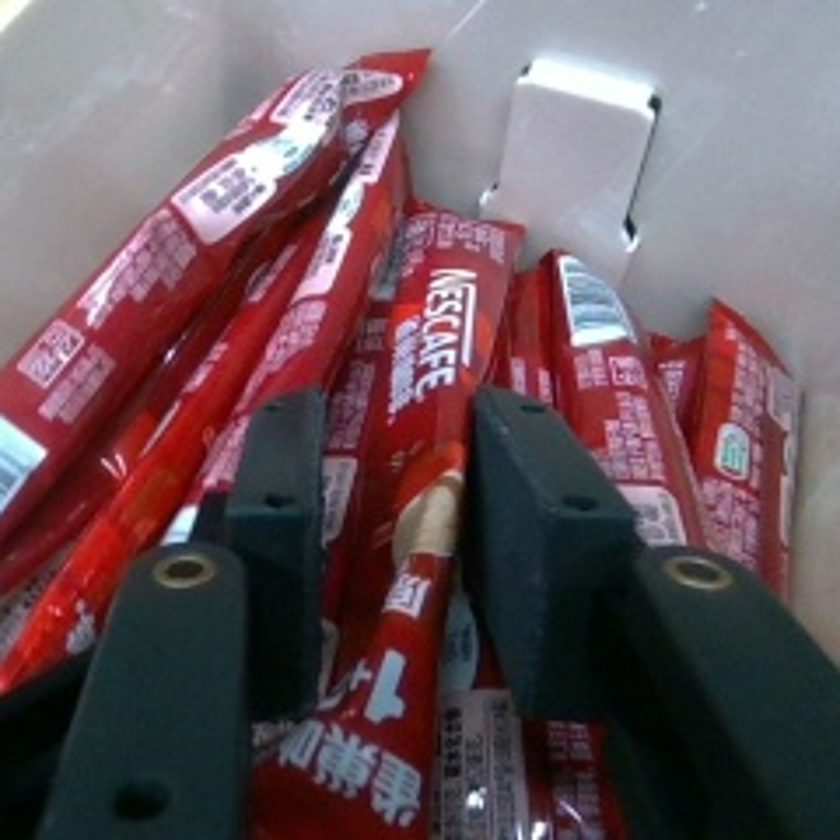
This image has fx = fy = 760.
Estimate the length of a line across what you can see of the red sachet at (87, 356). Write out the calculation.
Physical span ≈ 1.5 cm
Opposite edges: (50, 323), (128, 394)
Apparent span = √((128 - 50)² + (394 - 323)²) = 105 px
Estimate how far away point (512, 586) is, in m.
0.08
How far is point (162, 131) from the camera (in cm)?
13.4
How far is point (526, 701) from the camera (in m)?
0.08
